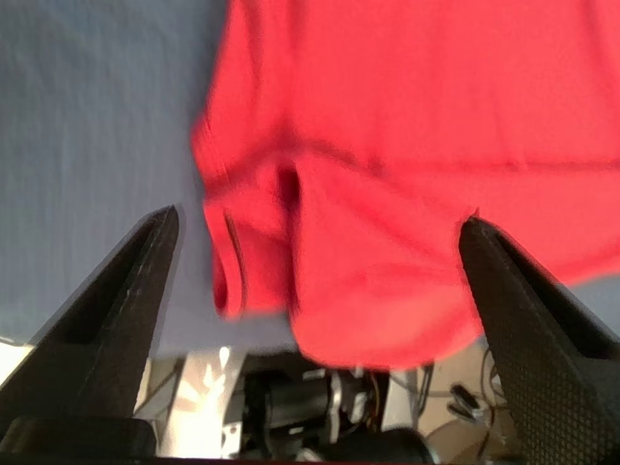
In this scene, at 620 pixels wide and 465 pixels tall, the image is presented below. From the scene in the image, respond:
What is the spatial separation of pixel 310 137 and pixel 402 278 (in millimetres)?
113

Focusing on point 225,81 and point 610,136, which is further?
point 610,136

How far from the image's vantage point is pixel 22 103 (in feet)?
0.606

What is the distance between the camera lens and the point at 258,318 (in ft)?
0.903

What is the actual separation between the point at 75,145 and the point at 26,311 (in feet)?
0.337

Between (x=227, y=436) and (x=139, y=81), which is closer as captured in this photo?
(x=139, y=81)

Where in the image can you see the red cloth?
(362, 194)

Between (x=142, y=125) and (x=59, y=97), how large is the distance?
0.038 meters

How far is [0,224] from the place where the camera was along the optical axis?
199 mm

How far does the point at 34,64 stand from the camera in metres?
0.181

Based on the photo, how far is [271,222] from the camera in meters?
0.225

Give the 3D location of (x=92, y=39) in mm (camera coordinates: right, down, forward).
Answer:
(-97, -86, 181)

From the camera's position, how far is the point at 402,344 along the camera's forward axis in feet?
1.084

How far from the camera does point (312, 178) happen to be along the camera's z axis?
220mm

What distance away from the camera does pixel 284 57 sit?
0.649ft

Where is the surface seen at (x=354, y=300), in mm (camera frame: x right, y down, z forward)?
(28, 44, 273)

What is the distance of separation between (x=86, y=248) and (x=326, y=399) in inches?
25.04

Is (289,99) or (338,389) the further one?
(338,389)
